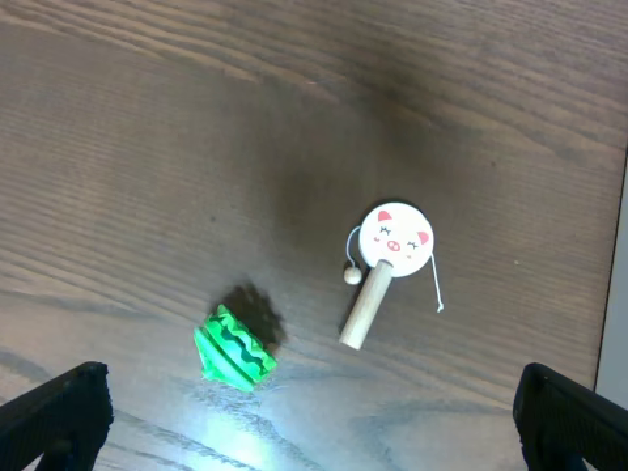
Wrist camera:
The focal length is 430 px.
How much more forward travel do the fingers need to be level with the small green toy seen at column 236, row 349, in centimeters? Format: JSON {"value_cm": 11.5}
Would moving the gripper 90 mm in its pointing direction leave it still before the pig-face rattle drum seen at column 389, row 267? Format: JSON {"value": true}
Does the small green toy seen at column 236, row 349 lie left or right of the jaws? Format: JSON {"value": "left"}
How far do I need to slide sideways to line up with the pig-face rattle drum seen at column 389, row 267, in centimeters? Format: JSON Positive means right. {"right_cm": 5.5}
